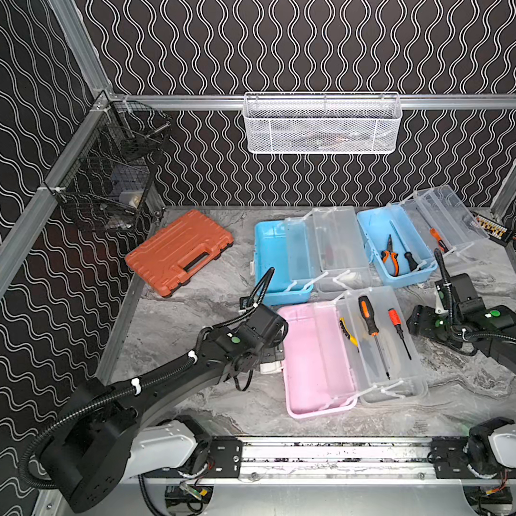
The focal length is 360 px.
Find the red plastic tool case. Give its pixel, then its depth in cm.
(168, 260), 102.8 cm
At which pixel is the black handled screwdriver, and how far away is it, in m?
(412, 264), 1.041 m
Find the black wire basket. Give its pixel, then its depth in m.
(111, 175), 0.919 m
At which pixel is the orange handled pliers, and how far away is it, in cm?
(390, 252), 109.5 cm
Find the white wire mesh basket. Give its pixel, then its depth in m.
(271, 122), 0.869 m
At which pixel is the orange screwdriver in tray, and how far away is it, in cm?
(435, 233), 103.5 cm
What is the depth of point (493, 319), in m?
0.590
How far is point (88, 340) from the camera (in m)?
0.887
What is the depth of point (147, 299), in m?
1.003
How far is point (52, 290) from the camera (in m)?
0.752
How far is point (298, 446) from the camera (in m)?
0.786
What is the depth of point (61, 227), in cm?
78.7
